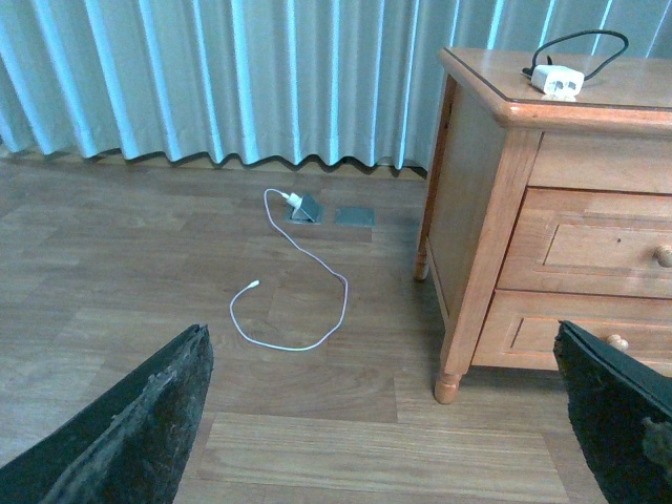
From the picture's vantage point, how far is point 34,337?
2.717ft

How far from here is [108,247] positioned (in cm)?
109.3

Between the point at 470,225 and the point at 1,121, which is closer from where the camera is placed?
the point at 470,225

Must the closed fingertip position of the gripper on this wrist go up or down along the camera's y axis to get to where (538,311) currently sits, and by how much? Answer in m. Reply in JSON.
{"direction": "down", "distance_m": 0.052}

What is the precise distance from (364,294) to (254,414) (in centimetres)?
38.4

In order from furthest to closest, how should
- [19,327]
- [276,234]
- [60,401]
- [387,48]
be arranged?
[387,48] > [276,234] > [19,327] > [60,401]

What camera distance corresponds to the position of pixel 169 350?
8.4 cm

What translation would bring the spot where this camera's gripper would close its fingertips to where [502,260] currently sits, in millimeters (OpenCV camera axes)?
(200, -18, 424)

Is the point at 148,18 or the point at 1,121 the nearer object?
the point at 148,18

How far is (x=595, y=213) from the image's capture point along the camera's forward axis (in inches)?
19.16

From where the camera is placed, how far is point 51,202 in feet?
4.24

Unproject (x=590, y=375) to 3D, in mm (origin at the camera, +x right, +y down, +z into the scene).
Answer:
(52, 24, 85)

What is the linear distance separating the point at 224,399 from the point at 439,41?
1217 millimetres

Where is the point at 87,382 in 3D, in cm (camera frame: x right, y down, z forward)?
(-44.6, 22.4, 74.4)

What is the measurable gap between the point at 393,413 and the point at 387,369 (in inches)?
3.89

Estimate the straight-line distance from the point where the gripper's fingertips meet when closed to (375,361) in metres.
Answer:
0.73

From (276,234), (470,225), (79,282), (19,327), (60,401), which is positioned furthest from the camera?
(276,234)

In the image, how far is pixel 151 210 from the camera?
4.164ft

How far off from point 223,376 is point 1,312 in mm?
530

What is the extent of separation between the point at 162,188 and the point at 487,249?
1.19 metres

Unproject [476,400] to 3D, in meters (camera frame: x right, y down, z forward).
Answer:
(0.244, 0.248, 0.726)

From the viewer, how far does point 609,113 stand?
16.17 inches

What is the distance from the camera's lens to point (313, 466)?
0.62 meters

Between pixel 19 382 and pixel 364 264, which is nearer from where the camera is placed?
pixel 19 382

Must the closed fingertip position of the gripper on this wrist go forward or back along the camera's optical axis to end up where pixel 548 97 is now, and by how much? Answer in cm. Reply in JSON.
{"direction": "forward", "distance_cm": 32.9}

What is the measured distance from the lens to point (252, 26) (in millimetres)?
1301

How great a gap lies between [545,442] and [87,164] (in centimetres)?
167.5
